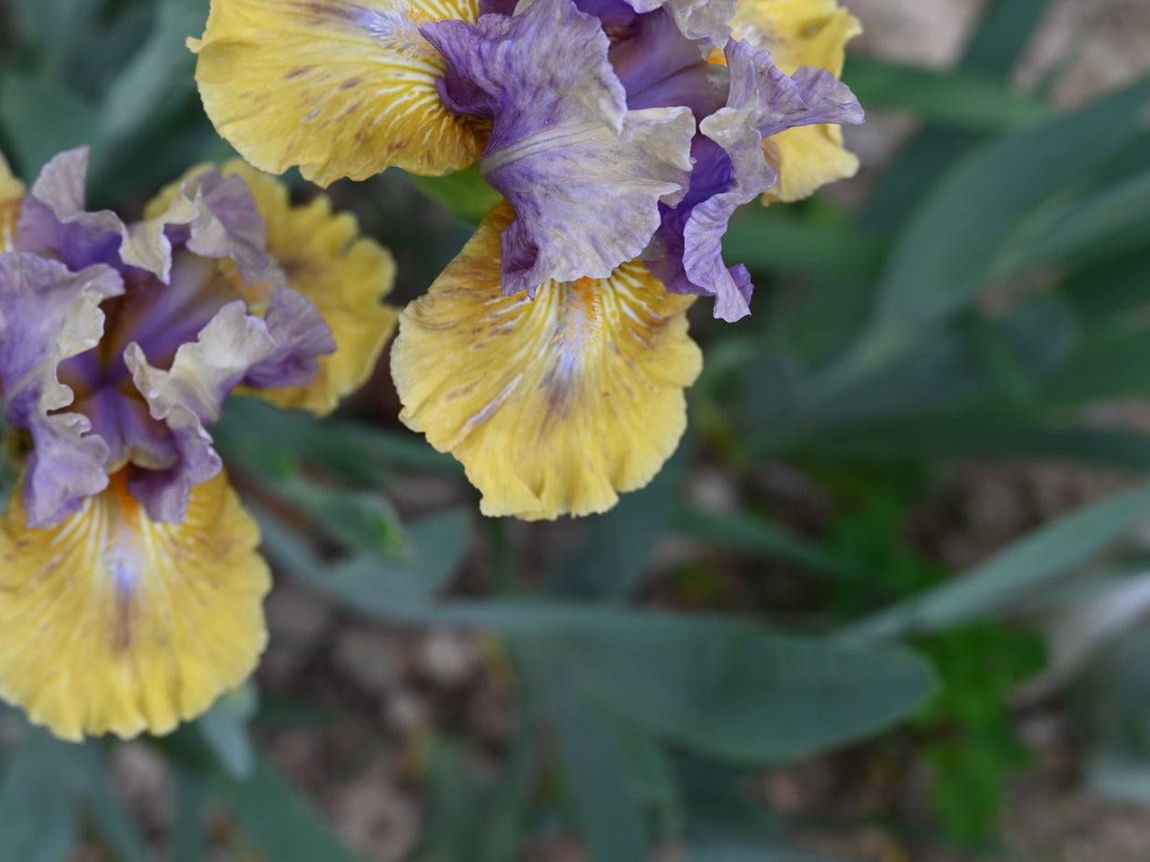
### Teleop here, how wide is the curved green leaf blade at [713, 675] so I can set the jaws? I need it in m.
0.029 m

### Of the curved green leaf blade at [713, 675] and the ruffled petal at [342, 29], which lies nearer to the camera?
the ruffled petal

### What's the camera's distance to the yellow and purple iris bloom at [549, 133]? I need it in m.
0.246 m

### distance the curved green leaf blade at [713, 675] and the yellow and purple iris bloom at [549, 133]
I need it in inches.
7.1 in

